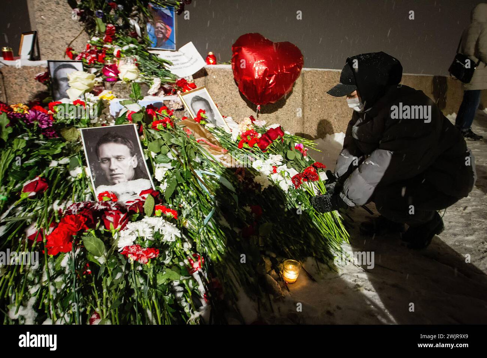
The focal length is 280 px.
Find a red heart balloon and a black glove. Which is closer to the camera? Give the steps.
Red heart balloon: pixel (265, 67), depth ~ 172.2 cm
Black glove: pixel (327, 202), depth ~ 129.5 cm
Compare the depths: 129.5 < 172.2
Closer: black glove
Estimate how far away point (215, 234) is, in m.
1.111
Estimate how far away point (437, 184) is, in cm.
118.3
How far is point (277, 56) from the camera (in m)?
1.741
